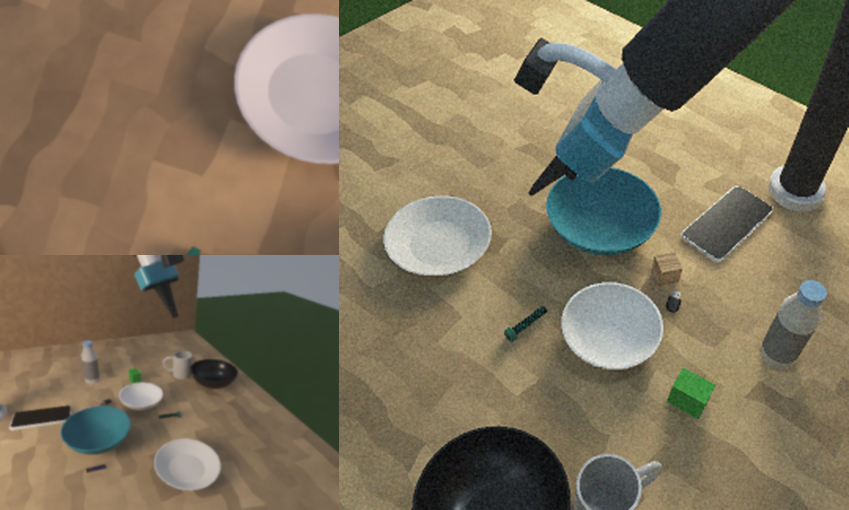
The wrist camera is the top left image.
Give the depth of the plate at (320, 88) relative to the camera. Use a full sentence.
=> Measured from the camera, the plate at (320, 88) is 427 mm away.
need distance the plate at (320, 88) to the point at (163, 25)
Use a full sentence.
=> Measured in 3D, the distance from the plate at (320, 88) to the point at (163, 25) is 170 mm.
What's the depth of the point at (163, 25) in this frame? Use a full sentence.
=> The z-distance from the camera to the point at (163, 25) is 468 mm.
Which sits in front relative to the camera, the point at (120, 44) or the point at (224, 222)? Use a full sentence.
=> Between the point at (224, 222) and the point at (120, 44), the nearer to the camera turns out to be the point at (224, 222).
Guess how far the point at (248, 58) is from the lens. Use a full sentence.
=> Looking through the camera, the point at (248, 58) is about 425 mm away.
